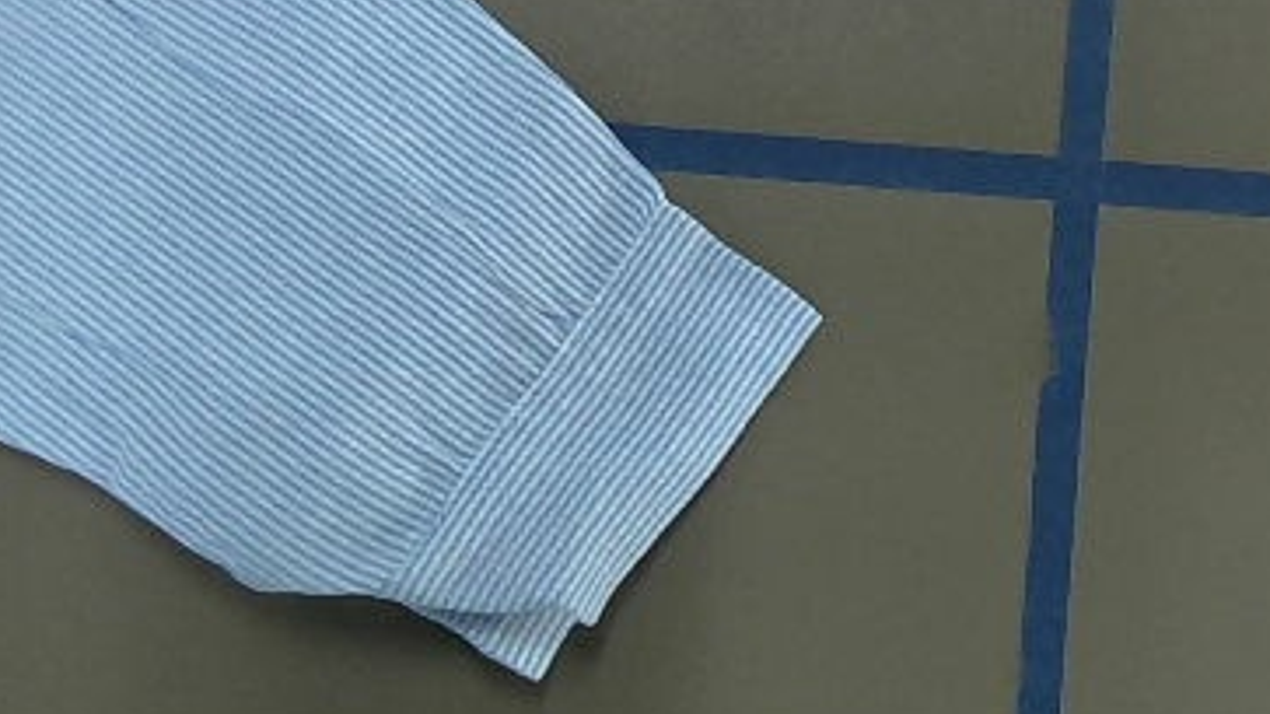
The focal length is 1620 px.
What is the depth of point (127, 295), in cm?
36.0
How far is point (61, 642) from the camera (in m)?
0.358
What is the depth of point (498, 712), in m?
0.358
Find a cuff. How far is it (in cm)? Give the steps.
Position in the image: (635, 411)
Opposite edges: (469, 639), (745, 259)
Size in the image = √((745 − 469)² + (639 − 259)²) = 470 px
Real size ≈ 10.3 cm
Distance from the camera = focal length × real size ÷ size in the image = 1620 × 10.3 ÷ 470 = 35.5 cm
